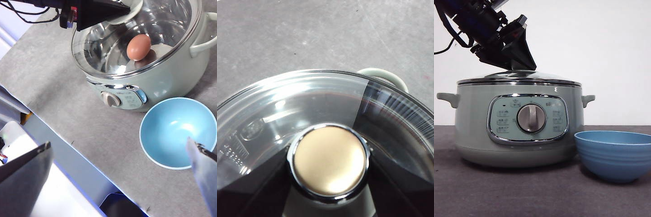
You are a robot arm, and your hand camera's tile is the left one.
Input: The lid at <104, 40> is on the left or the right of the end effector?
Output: Left
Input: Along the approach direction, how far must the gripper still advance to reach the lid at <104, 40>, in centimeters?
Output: 34.0 cm
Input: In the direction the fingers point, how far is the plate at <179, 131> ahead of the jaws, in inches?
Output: 8.3 in
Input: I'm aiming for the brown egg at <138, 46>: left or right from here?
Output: Right
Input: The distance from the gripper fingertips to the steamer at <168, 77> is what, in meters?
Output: 0.215 m
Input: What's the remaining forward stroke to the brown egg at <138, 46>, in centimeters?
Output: 29.2 cm
